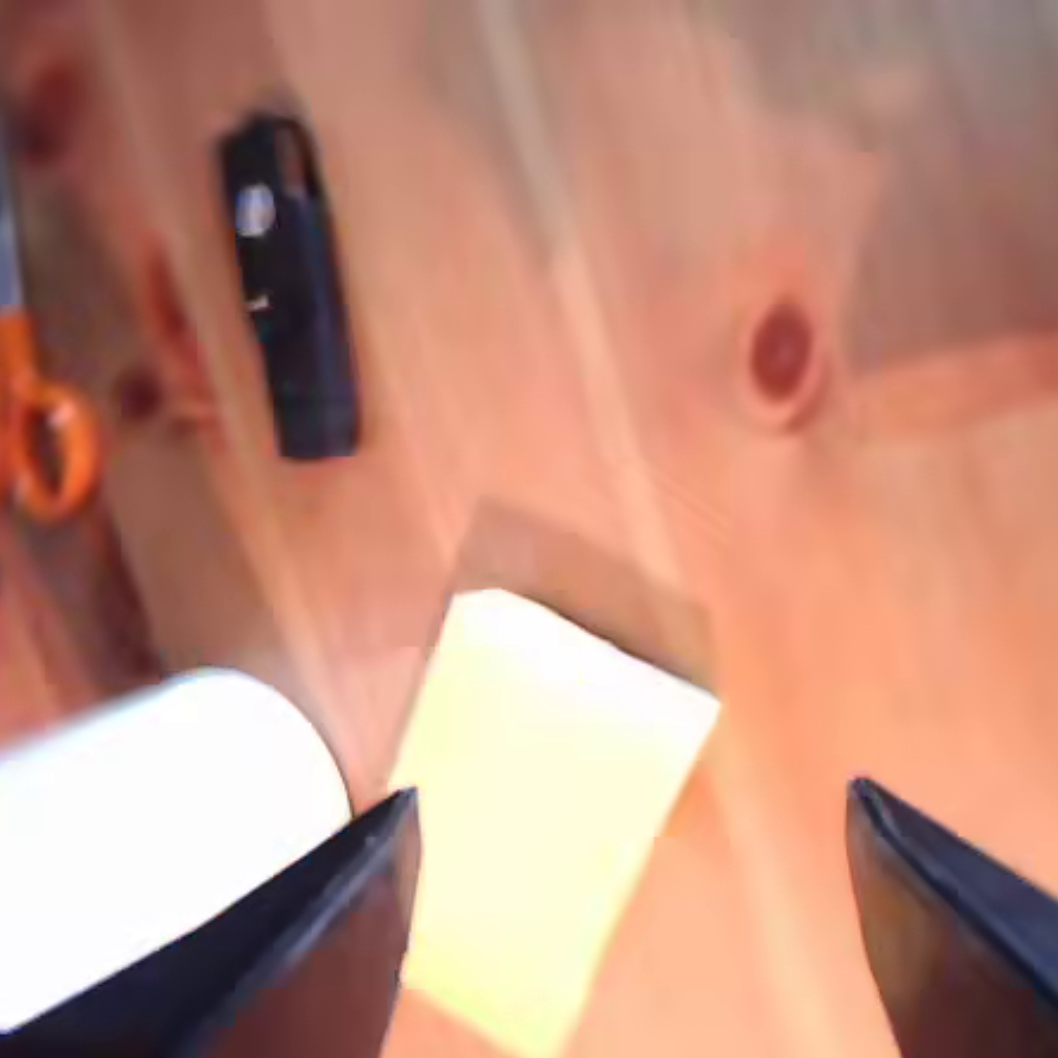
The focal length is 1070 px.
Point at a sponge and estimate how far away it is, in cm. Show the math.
Location: (543, 811)
Edge pixels: (393, 771), (635, 882)
Size in the image = sqrt((635 - 393)^2 + (882 - 771)^2) = 266 px
Real size: about 5.6 cm
Depth = focal length * real size / size in the image = 1070 * 5.6 / 266 = 22.5 cm
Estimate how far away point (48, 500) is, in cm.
27.8
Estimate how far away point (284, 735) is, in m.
0.258
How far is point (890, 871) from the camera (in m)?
0.113
